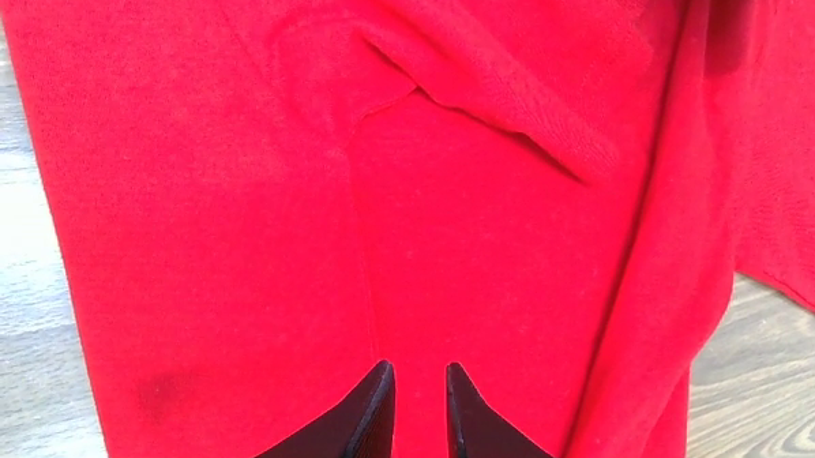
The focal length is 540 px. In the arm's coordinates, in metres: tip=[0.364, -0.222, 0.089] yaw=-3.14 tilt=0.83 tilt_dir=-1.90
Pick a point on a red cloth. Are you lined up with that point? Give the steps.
Red cloth: pixel (314, 177)
Going straight down, the gripper lands at: (366, 337)
Gap right in the picture ≈ -0.019 m
Gap up in the picture ≈ 0.062 m
Picture right, in the arm's axes = (cos(yaw), sin(yaw)) = (cos(-3.14), sin(-3.14)) = (-1.000, -0.002)
Picture up, in the arm's axes = (-sin(yaw), cos(yaw)) = (0.002, -1.000)
Move = gap right × picture right + gap up × picture up = -0.019 × (-1.000, -0.002) + 0.062 × (0.002, -1.000) = (0.019, -0.062) m
Target = tip + move = (0.364, -0.222) + (0.019, -0.062) = (0.383, -0.284) m
Distance to move = √(0.019² + (-0.062)²) = 0.065 m
Lined up (within 0.02 m)? 0.065 ≥ 0.02, so no
